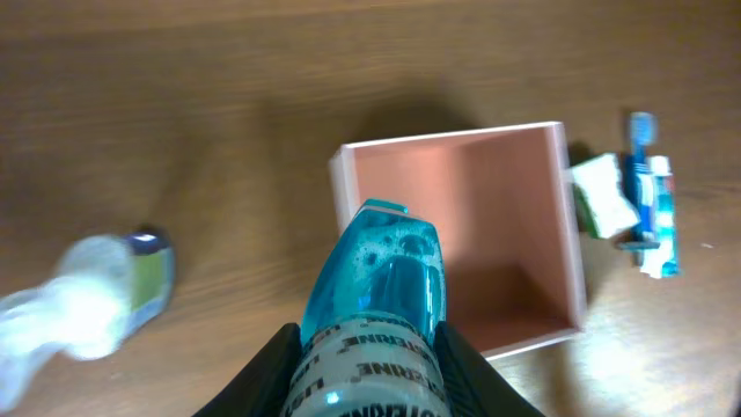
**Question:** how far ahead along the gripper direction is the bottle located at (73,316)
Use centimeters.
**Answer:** 8.9 centimeters

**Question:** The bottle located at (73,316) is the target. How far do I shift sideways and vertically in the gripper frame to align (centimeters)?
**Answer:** Left 16.6 centimeters / down 7.3 centimeters

